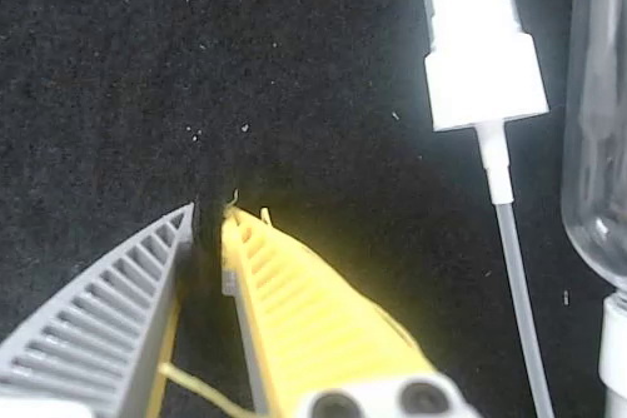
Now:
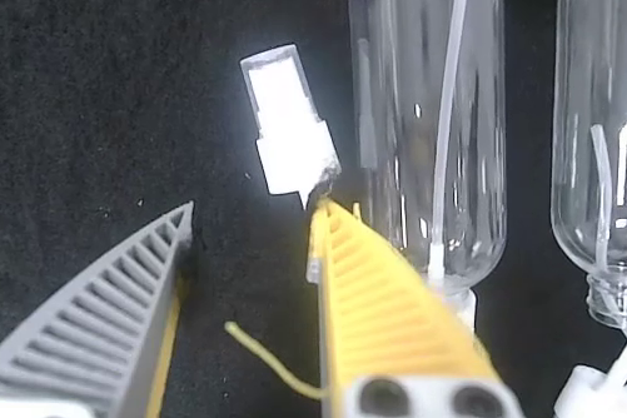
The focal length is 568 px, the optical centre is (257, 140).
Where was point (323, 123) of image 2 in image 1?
[527, 37]
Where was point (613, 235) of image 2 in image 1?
out of view
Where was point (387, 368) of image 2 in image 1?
on the gripper
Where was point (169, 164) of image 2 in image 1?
[292, 83]
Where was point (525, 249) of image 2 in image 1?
out of view
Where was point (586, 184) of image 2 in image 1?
out of view
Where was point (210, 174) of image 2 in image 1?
[346, 105]
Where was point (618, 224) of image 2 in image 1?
out of view
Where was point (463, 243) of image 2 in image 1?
out of view
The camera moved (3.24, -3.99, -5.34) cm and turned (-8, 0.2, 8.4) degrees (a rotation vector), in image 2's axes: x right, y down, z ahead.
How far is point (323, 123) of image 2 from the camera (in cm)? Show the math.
Same point in image 1: (527, 37)
Lens distortion: small
Without the rotation = (527, 37) rotated by (8, -0.2, -8.4) degrees = (511, -88)
Disparity in y = -88 - 123 = -211 px
Pixels from centre = -88 - 140 = -228 px
Depth = (focal length × move down - pixels from centre × move ahead) / disparity = (568 × (-3.99) - (-228) × (-5.34)) / (-211) = (-2266.32 - 1217.52) / (-211) = -3483.84 / (-211) = 16.5 cm
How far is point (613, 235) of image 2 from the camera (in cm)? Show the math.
Same point in image 1: out of view, so can't triangulate
Depth by eye ≈ 16.6 cm
